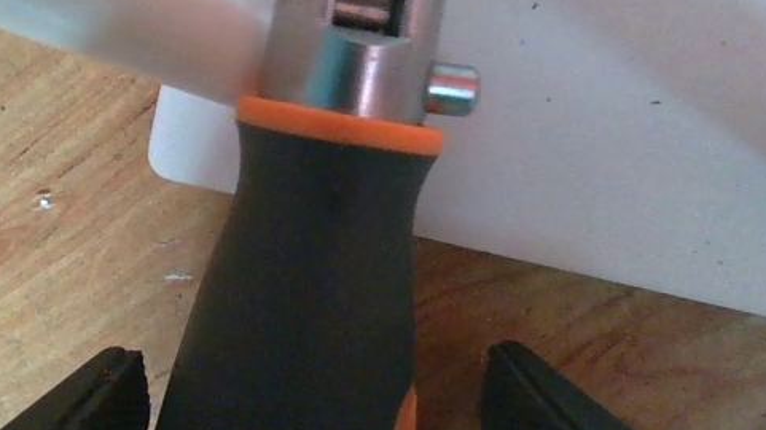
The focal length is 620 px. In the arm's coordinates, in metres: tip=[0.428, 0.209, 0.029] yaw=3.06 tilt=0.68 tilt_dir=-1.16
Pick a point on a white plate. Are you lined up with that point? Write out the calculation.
White plate: at (634, 70)
Going straight down, the gripper lands at: (316, 375)
Gap right in the image ≈ 0.047 m
Gap up in the image ≈ 0.043 m
Image right, in the arm's axes = (cos(yaw), sin(yaw)) = (cos(3.06), sin(3.06)) = (-0.997, 0.082)
Image up, in the arm's axes = (-sin(yaw), cos(yaw)) = (-0.082, -0.997)
Move = gap right × image right + gap up × image up = 0.047 × (-0.997, 0.082) + 0.043 × (-0.082, -0.997) = (-0.050, -0.039) m
Target = tip + move = (0.428, 0.209) + (-0.050, -0.039) = (0.378, 0.170) m
Distance to move = √((-0.050)² + (-0.039)²) = 0.063 m
Lined up (within 0.02 m)? 0.063 ≥ 0.02, so no
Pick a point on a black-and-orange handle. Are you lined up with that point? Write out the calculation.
Black-and-orange handle: at (300, 309)
Going straight down, the gripper lands at: (316, 375)
Gap right in the image ≈ 0.009 m (measured parallel to the ground, though from here the point appears left of the landing spot)
Gap up in the image ≈ 0.014 m
Image right, in the arm's axes = (cos(yaw), sin(yaw)) = (cos(3.06), sin(3.06)) = (-0.997, 0.082)
Image up, in the arm's axes = (-sin(yaw), cos(yaw)) = (-0.082, -0.997)
Move = gap right × image right + gap up × image up = 0.009 × (-0.997, 0.082) + 0.014 × (-0.082, -0.997) = (-0.010, -0.013) m
Target = tip + move = (0.428, 0.209) + (-0.010, -0.013) = (0.418, 0.196) m
Distance to move = √((-0.010)² + (-0.013)²) = 0.016 m
Lined up (within 0.02 m)? 0.016 < 0.02, so yes
